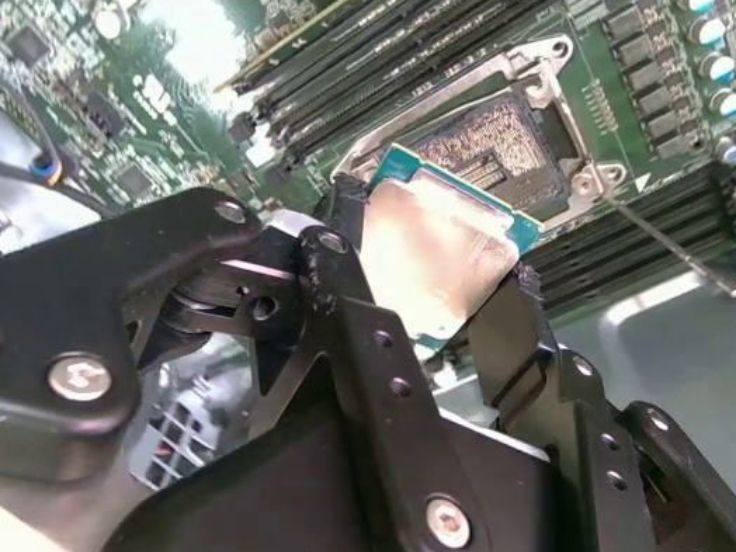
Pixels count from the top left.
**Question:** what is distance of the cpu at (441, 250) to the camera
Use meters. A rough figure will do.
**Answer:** It's 0.14 m away.

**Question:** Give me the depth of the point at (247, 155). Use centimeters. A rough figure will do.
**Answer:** Roughly 21 cm.

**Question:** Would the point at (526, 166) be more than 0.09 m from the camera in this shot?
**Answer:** Yes.

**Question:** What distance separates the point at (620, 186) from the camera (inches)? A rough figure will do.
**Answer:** Roughly 9 in.

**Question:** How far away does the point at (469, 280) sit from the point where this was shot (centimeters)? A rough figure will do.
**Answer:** It's about 14 cm away.

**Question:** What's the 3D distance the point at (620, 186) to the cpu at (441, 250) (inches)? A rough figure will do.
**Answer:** 5 in

